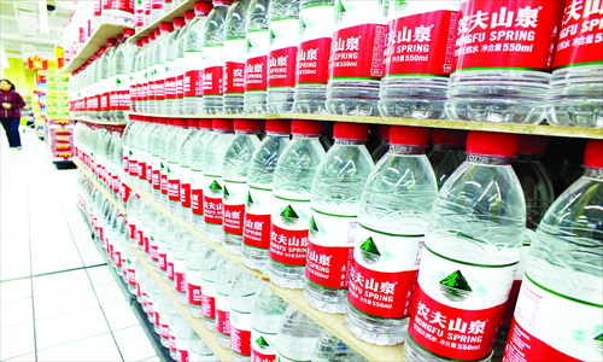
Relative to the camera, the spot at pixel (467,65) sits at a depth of 23.4 centimeters.
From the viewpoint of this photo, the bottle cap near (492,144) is 23.7 centimeters away.
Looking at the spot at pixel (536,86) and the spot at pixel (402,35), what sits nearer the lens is the spot at pixel (536,86).
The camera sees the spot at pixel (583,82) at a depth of 20.3 centimeters.
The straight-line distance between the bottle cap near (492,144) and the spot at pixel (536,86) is 3.7 centimeters.
